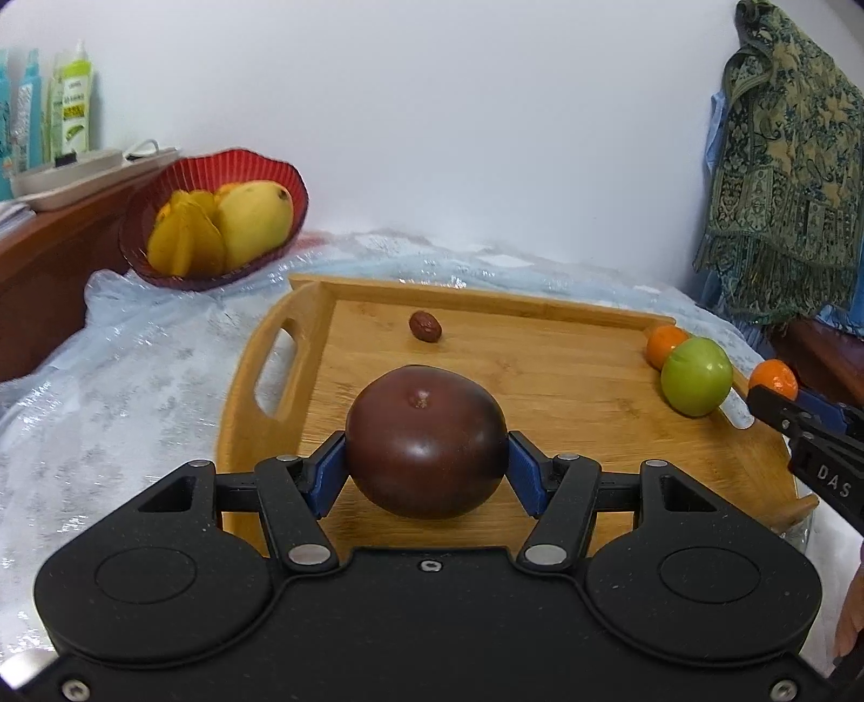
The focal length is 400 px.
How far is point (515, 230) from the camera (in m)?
0.65
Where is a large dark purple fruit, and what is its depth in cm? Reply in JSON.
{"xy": [427, 440], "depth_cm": 12.4}
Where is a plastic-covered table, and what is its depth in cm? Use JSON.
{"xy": [135, 378], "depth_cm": 23.0}
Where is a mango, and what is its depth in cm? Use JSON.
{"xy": [256, 222], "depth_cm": 33.9}
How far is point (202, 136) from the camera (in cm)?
51.0
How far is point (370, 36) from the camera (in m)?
0.46
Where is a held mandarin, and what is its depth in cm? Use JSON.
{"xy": [774, 378], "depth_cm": 17.1}
